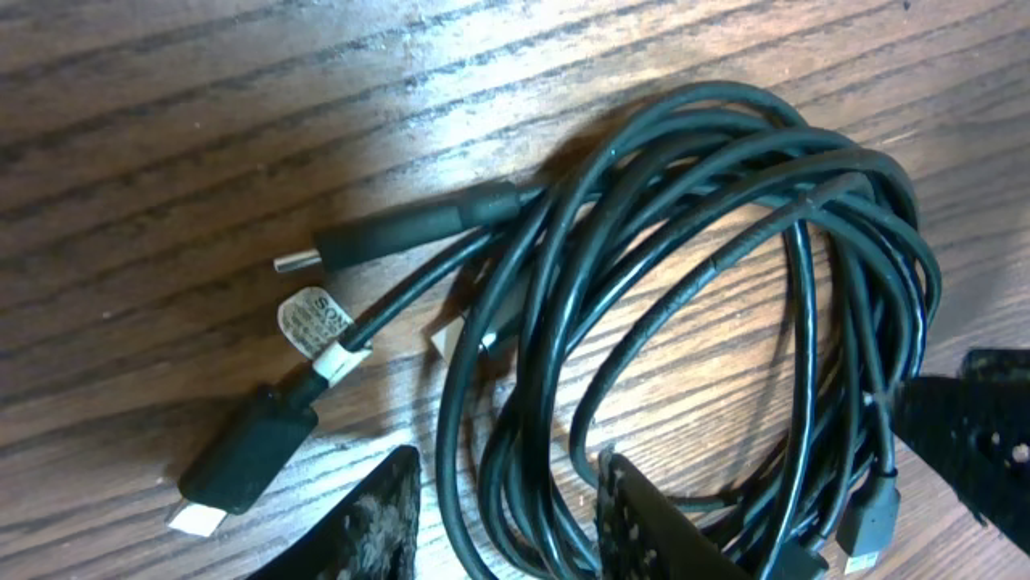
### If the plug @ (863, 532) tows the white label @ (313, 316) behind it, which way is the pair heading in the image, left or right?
Right.

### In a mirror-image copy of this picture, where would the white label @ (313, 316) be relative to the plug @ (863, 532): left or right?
Right.

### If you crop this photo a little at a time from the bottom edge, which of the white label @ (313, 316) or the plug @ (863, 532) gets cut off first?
The plug.

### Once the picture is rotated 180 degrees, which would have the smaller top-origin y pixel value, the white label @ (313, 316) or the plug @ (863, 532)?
The plug.

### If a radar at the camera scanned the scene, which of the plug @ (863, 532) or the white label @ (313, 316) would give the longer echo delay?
The plug.

